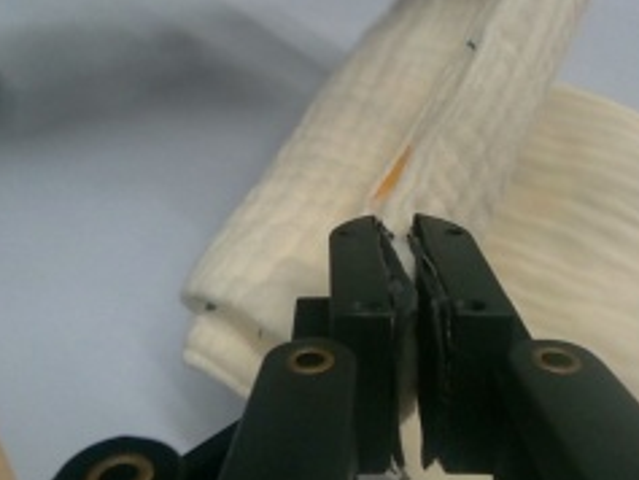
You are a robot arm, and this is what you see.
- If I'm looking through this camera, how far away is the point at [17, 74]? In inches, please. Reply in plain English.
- The distance from the camera to the point at [17, 74] is 9.7 in.
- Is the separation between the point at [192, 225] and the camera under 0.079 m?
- No.
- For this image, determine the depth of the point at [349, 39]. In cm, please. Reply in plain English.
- In camera coordinates, the point at [349, 39] has a depth of 24.4 cm.
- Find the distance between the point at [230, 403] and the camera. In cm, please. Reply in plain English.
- The camera is separated from the point at [230, 403] by 16.0 cm.
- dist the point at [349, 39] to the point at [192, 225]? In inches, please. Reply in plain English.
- Measured point to point, the point at [349, 39] and the point at [192, 225] are 4.2 in apart.
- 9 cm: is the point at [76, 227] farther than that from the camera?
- Yes.
